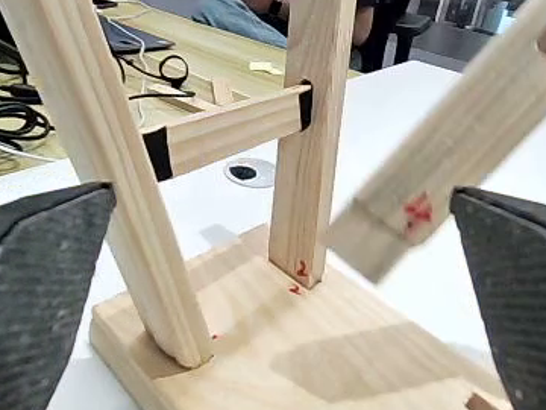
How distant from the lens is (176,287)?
0.669ft

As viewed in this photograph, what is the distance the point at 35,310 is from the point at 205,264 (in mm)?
229

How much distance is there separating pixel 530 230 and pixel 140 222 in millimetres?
141

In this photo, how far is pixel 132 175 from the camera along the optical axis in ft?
0.546

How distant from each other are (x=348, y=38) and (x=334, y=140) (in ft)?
0.179

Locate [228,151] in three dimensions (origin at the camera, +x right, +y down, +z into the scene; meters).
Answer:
(-0.021, -0.025, 0.211)

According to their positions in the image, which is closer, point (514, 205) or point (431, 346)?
point (514, 205)

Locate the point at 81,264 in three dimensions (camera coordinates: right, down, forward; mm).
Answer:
(-35, 11, 86)

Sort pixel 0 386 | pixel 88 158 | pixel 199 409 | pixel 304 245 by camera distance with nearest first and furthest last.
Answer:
pixel 0 386 < pixel 88 158 < pixel 199 409 < pixel 304 245

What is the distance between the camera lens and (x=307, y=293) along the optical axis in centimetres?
28.8

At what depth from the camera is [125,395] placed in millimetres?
245

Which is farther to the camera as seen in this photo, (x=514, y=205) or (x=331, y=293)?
(x=331, y=293)

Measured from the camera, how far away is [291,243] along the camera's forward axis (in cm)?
29.0

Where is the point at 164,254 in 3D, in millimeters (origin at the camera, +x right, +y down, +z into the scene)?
(-45, 20, 193)

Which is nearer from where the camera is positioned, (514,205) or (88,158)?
(514,205)

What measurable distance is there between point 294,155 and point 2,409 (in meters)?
0.215

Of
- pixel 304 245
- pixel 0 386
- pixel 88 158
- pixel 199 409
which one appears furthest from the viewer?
pixel 304 245

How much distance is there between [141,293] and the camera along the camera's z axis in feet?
0.667

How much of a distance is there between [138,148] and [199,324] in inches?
3.80

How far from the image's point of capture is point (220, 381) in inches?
8.84

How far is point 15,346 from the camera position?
0.066 metres

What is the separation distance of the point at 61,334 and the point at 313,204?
0.662 ft

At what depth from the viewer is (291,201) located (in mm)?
278
